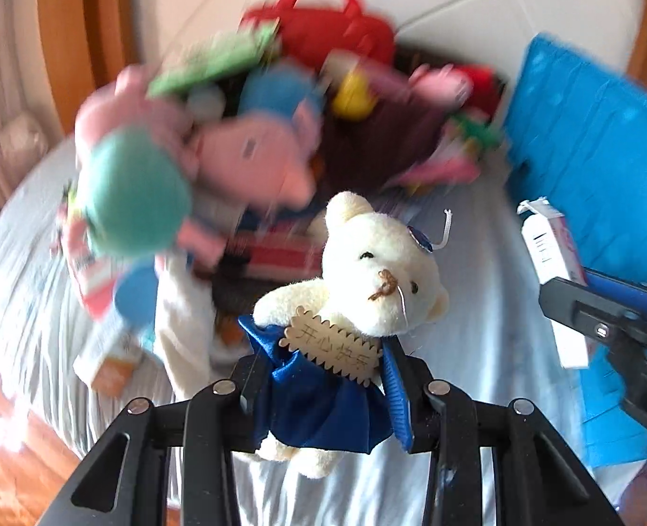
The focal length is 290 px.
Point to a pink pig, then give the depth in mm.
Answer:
[253,160], 241 mm

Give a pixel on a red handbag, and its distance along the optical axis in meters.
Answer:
[335,28], 0.386 meters

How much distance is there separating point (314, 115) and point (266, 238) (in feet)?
0.46

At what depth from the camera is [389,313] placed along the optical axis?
0.315ft

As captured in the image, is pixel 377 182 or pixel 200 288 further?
pixel 377 182

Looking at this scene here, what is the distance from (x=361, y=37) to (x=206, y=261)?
1.525 ft

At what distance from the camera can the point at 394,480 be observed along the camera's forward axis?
194mm

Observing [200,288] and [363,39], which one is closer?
[200,288]

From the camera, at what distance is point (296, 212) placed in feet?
0.93

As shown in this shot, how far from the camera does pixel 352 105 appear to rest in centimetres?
31.1

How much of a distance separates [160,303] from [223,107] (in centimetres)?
19.9

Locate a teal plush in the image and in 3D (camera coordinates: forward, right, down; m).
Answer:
[134,198], at (0.153, -0.120, -0.040)

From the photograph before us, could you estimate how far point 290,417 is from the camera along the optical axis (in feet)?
0.29

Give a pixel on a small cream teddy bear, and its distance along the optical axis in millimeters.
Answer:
(368, 279), 97 millimeters

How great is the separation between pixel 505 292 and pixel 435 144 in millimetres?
213

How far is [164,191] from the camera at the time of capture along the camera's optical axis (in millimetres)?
169

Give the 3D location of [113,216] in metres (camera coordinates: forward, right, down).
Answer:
(0.145, -0.131, -0.028)

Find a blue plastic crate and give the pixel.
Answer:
[614, 165]

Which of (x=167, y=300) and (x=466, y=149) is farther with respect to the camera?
(x=466, y=149)

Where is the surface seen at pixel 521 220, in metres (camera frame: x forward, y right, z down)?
(0.428, 0.352, -0.073)

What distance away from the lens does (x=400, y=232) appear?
107mm

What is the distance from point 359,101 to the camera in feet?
1.02
